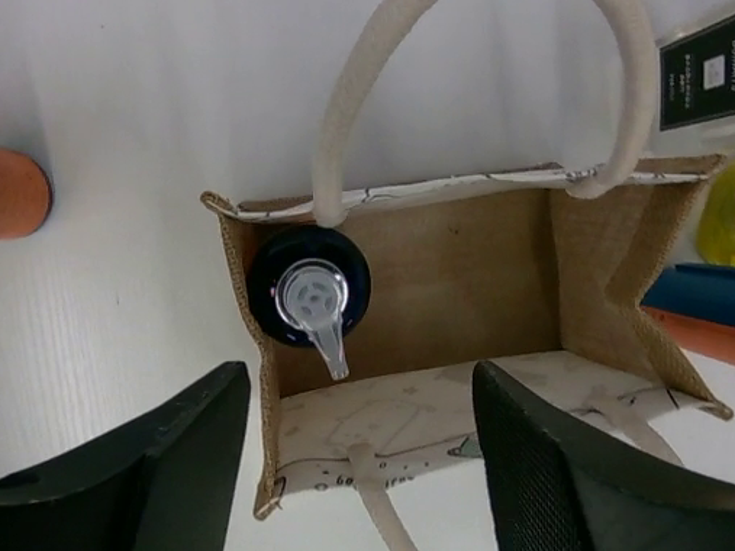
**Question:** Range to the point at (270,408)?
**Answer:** 24.1 cm.

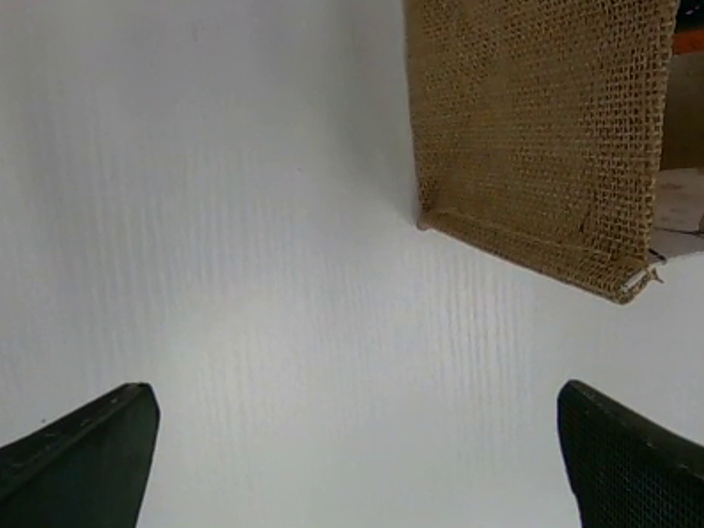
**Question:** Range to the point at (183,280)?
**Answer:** 30.0 cm.

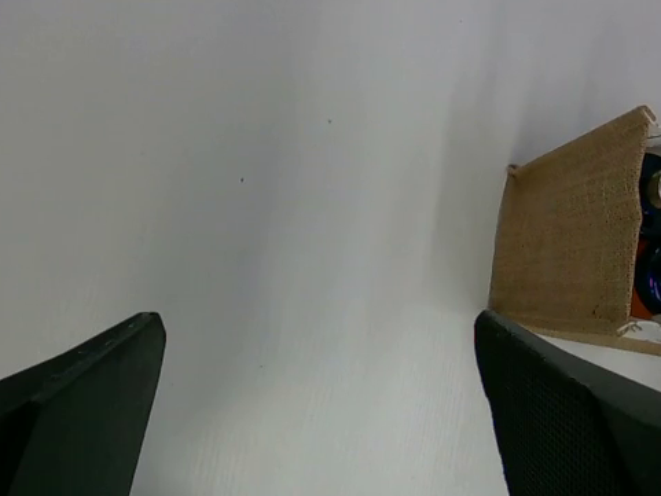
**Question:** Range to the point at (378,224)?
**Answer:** 44.9 cm.

